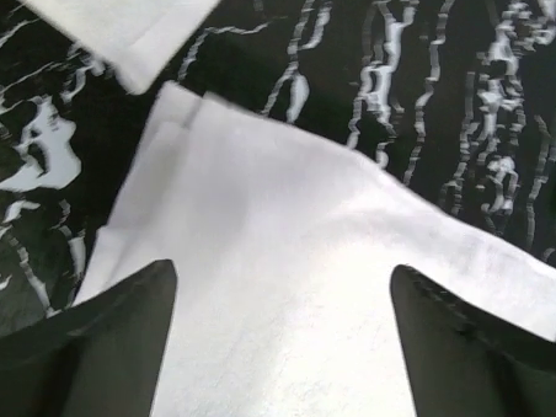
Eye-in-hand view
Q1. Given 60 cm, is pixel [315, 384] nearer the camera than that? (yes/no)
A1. Yes.

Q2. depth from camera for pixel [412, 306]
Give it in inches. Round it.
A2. Close to 5 in.

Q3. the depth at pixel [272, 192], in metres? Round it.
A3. 0.26 m from the camera.

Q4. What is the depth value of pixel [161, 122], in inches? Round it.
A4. The depth is 9 in.

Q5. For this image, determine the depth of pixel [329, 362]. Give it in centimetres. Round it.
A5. 28 cm or so.

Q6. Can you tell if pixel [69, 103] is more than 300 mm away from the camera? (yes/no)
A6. No.

